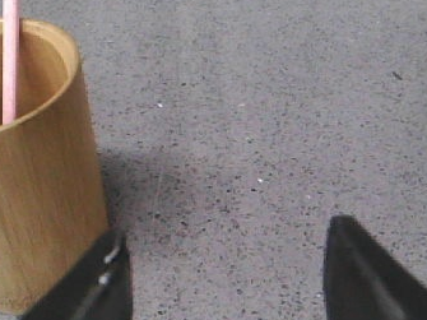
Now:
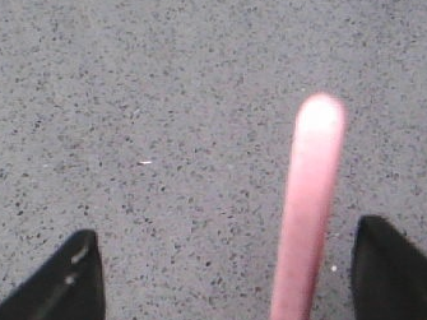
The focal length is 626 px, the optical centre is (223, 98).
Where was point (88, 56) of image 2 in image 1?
out of view
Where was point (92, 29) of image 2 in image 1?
out of view
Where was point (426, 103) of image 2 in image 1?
[166, 27]
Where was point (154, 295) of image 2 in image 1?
out of view
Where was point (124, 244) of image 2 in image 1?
out of view
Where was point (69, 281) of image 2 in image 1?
on the gripper
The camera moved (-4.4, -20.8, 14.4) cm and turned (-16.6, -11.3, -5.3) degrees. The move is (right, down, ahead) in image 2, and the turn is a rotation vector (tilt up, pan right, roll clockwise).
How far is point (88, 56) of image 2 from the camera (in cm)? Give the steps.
Match in image 1: out of view, so can't triangulate
Estimated depth ~ 37.1 cm
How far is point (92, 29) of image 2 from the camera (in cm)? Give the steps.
Match in image 1: out of view, so can't triangulate
Estimated depth ~ 38.2 cm
